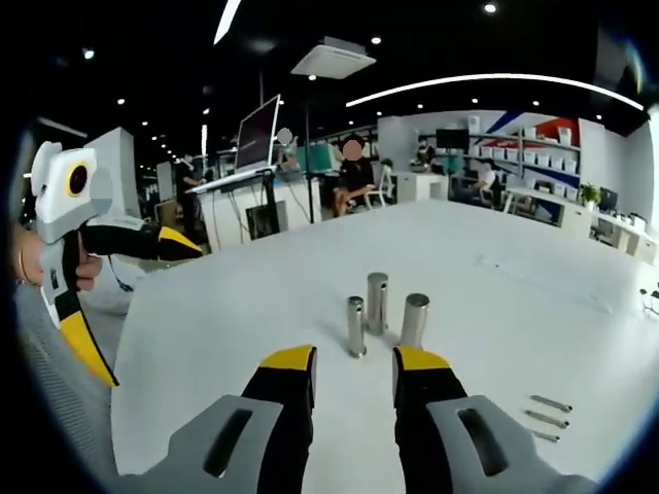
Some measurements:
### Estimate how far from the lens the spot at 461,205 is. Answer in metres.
roughly 0.85 m

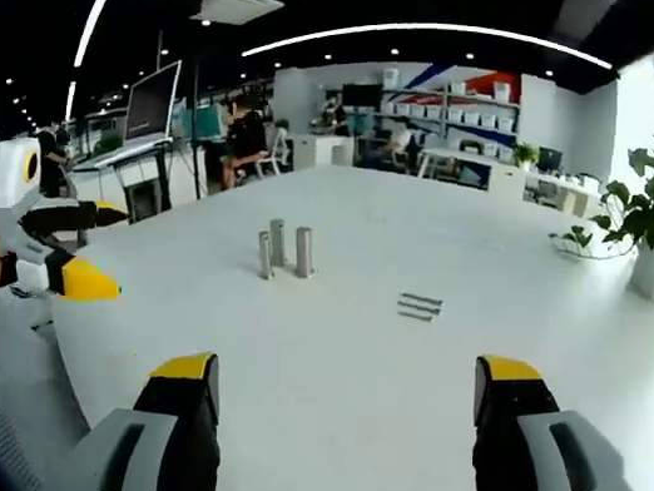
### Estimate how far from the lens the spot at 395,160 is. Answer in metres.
roughly 4.11 m

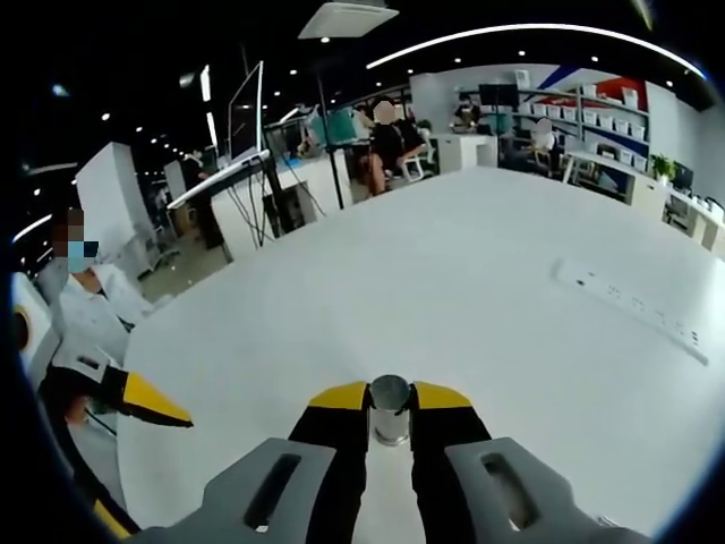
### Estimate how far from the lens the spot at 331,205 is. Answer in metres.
roughly 1.99 m

